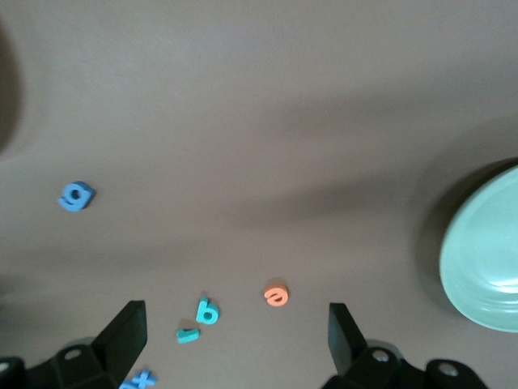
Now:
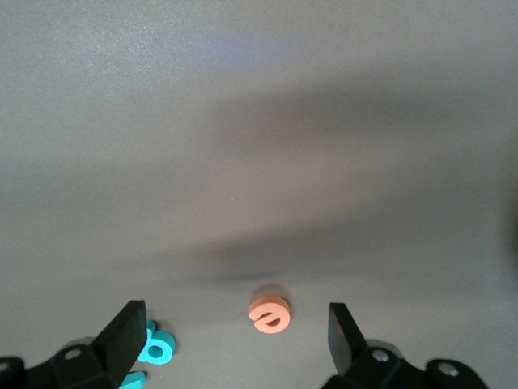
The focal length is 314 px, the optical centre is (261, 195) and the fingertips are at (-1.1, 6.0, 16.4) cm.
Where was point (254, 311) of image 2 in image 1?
[266, 292]
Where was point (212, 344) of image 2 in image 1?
[241, 312]
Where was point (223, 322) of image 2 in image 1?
[248, 298]
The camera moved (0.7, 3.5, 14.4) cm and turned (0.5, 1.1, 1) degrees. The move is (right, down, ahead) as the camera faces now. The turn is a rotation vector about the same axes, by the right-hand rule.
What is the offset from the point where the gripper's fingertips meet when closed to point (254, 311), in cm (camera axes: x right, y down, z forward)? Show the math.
Match in image 1: (266, 292)
Lens distortion: small
Corrected for the turn = (266, 292) rotated by (-0.5, -1.1, -1) degrees = (262, 295)
Shift in y = 295 - 311 = -16 px
Pixels from centre = 295 - 195 = 100 px
Depth = (focal length * move down - pixels from centre * move ahead) / shift = (314 * 3.5 - 100 * 14.4) / (-16) = (1099 - 1440) / (-16) = -341 / (-16) = 21.3 cm
Right of the camera = (x - centre x) * depth / focal length = (254 - 261) * 21.3 / 314 = -0.5 cm
Down from the camera = (y - centre y) * depth / focal length = (311 - 195) * 21.3 / 314 = 7.9 cm
From the fingertips = (right, down, depth) - fingertips = (-0.5, 7.9, 21.3) - (-1.1, 6.0, 16.4) = (0.6, 1.9, 4.9) cm
If I closed now, would that point be between the fingertips? no
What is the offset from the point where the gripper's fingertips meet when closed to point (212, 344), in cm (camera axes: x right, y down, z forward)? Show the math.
Match in image 1: (241, 312)
Lens distortion: small
Corrected for the turn = (241, 312) rotated by (-0.5, -1.1, -1) degrees = (237, 316)
Shift in y = 316 - 344 = -28 px
Pixels from centre = 316 - 195 = 121 px
Depth = (focal length * move down - pixels from centre * move ahead) / shift = (314 * 3.5 - 121 * 14.4) / (-28) = (1099 - 1742.4) / (-28) = -643.4 / (-28) = 23.0 cm
Right of the camera = (x - centre x) * depth / focal length = (212 - 261) * 23.0 / 314 = -3.6 cm
Down from the camera = (y - centre y) * depth / focal length = (344 - 195) * 23.0 / 314 = 10.9 cm
From the fingertips = (right, down, depth) - fingertips = (-3.6, 10.9, 23.0) - (-1.1, 6.0, 16.4) = (-2.5, 4.9, 6.6) cm
If I closed now, would that point be between the fingertips? no
